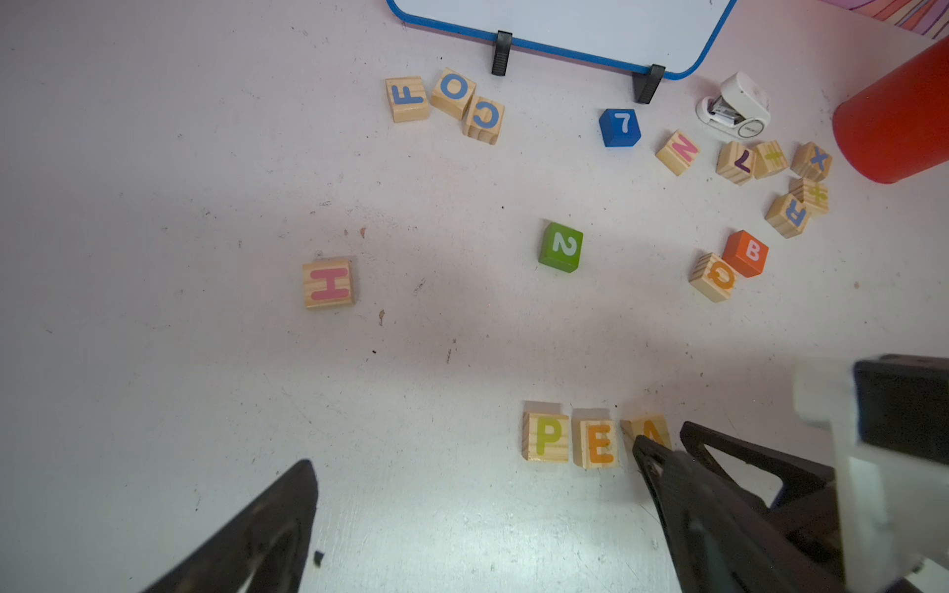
the block @ (x=407, y=89) how wide 3.1 centimeters.
the green painted cube @ (x=561, y=245) how wide 3.2 centimeters.
Tell me the distance from the camera to the block @ (x=407, y=89). 27.4 centimeters.
At what distance from the camera does the green painted cube @ (x=561, y=245) appear? 26.8 centimeters.
